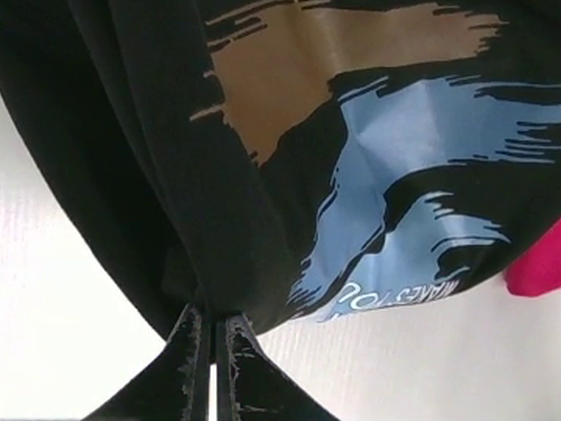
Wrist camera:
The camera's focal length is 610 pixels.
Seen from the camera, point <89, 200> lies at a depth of 177 millimeters.
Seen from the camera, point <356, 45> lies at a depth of 244 millimeters.
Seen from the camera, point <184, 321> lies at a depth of 121 millimeters.
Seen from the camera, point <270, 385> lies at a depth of 89 millimeters.
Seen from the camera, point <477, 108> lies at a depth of 252 millimeters.
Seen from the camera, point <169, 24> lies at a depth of 155 millimeters.
